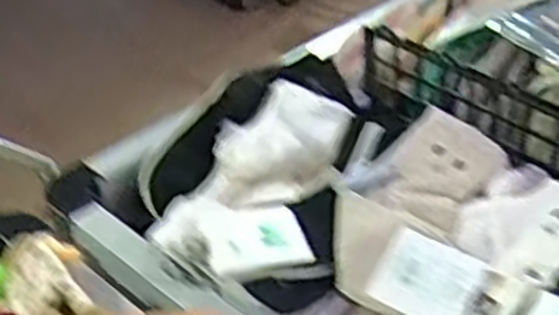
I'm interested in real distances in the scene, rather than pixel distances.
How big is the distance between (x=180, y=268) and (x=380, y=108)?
0.344 meters

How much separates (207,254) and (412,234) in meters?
0.159

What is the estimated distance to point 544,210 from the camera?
0.650 meters

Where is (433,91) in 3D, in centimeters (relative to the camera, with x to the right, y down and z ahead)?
(15.5, -6.6, 83.0)

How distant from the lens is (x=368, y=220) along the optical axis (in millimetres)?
650

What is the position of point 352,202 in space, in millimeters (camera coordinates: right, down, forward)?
(59, 36, 662)

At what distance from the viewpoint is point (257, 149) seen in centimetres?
76.6

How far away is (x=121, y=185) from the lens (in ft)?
2.466

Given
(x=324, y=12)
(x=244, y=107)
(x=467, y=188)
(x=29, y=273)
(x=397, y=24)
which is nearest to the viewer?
(x=29, y=273)

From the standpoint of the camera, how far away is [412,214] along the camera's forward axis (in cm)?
65.2

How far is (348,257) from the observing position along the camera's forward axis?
0.632 m

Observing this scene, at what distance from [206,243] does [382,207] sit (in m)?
0.143

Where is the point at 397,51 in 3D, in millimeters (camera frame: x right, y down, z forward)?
(121, -108, 844)

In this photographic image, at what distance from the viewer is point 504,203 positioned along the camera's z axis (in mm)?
657

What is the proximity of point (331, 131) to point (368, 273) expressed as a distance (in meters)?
0.210

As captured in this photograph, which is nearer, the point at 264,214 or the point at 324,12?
the point at 264,214

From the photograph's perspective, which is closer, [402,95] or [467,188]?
[467,188]

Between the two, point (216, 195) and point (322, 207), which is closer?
point (322, 207)

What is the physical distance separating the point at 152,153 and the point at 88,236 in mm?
112

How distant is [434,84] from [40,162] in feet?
4.278

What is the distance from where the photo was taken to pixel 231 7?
2862 mm

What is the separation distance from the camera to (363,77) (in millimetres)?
889

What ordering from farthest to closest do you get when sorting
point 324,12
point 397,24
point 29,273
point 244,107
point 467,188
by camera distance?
point 324,12 > point 397,24 > point 244,107 > point 467,188 > point 29,273
